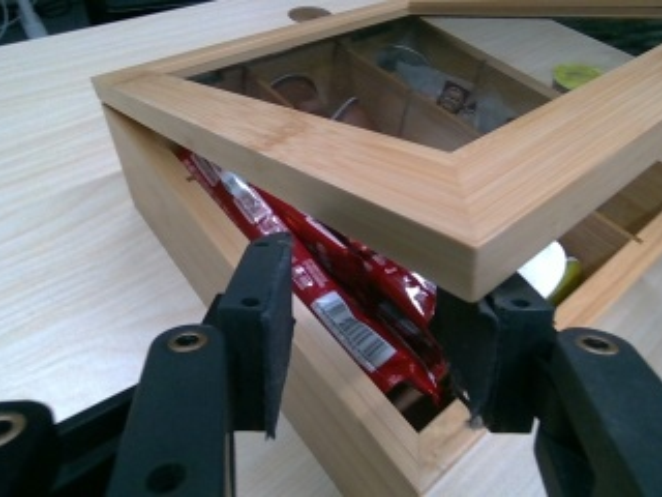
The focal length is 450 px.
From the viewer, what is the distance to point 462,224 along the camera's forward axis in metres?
0.074

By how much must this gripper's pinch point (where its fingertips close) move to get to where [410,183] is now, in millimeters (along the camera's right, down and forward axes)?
(6, -20, -29)

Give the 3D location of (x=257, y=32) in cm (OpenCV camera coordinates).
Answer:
(-7.6, -22.2, 45.9)

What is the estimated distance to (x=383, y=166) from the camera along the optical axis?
90 millimetres

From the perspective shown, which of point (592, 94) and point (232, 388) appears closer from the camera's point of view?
point (232, 388)

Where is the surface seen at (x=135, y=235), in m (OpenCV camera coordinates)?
(-0.117, -0.008, 0.268)

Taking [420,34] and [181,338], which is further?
[420,34]

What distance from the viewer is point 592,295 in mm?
172

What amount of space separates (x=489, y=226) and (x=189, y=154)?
171 mm

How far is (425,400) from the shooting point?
6.14 inches

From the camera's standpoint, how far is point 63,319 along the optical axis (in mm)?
228

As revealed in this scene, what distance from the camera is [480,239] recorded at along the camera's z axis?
7.0cm

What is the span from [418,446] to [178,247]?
15.6cm

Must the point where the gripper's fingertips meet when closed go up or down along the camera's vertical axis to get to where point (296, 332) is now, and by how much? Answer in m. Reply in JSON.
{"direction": "down", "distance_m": 0.021}

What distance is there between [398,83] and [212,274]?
0.154m

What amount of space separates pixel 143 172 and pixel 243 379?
0.561 ft

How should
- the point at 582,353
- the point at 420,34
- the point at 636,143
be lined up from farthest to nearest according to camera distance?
the point at 420,34 > the point at 636,143 > the point at 582,353

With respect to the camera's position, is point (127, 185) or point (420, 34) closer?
point (127, 185)

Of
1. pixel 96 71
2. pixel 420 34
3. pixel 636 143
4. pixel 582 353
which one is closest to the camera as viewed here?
pixel 582 353

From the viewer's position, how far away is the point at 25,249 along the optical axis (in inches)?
10.03

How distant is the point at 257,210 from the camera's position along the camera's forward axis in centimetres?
18.9

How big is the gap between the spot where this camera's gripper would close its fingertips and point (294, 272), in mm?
65

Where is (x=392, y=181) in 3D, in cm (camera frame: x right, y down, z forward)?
(1.2, -1.3, 8.6)

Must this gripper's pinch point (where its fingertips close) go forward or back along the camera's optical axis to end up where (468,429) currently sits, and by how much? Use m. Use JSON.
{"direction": "forward", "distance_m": 0.021}

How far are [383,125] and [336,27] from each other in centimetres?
7.5

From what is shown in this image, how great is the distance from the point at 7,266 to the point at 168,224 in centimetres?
10.3

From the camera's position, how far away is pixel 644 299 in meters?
0.268
